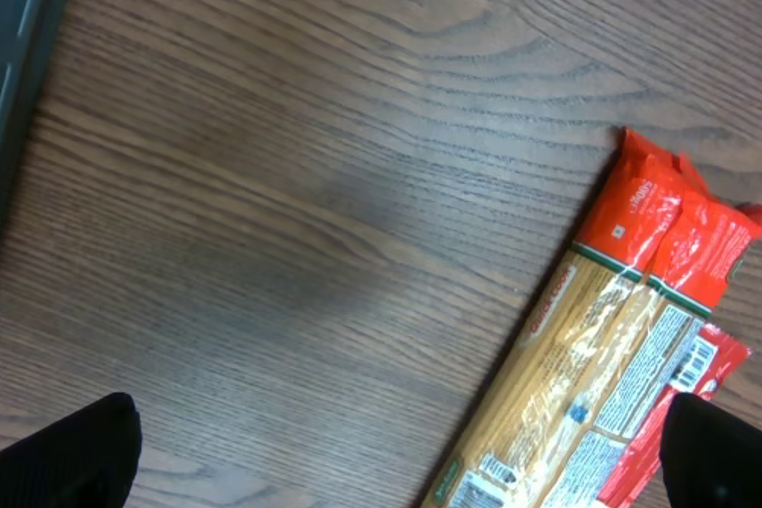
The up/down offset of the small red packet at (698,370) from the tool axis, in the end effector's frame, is 12.0 cm down.
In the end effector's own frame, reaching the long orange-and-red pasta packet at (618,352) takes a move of 11.6 cm to the right, 8.8 cm down and 13.3 cm forward.
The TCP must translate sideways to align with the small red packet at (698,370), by 18.0 cm to the right.
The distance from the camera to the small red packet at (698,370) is 28.8 cm.
